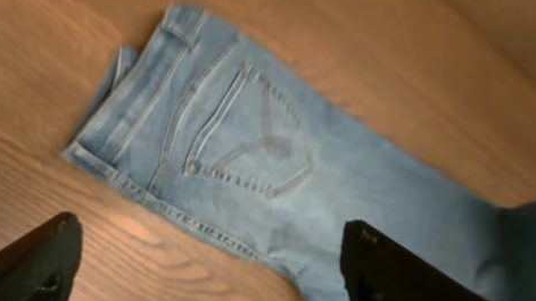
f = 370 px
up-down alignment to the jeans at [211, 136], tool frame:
16 cm down
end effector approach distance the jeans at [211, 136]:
31 cm
